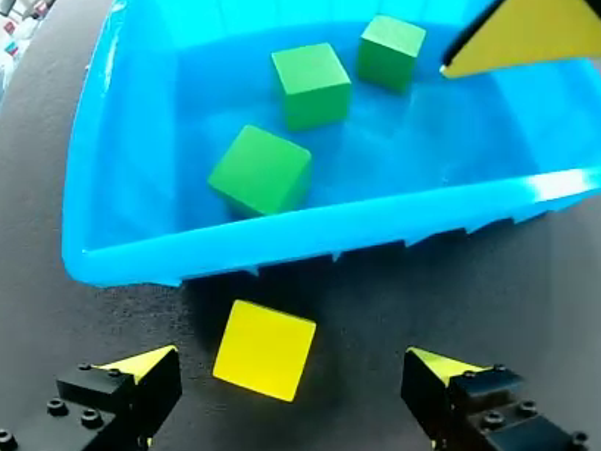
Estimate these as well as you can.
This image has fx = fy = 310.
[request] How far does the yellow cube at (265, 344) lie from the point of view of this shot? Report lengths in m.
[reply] 0.10 m
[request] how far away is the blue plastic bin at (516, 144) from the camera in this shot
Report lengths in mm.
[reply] 142 mm
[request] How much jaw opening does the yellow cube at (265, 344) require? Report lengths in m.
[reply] 0.03 m
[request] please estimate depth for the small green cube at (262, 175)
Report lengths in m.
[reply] 0.11 m
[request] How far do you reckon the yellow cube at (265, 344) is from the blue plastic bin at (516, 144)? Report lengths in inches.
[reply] 7 in
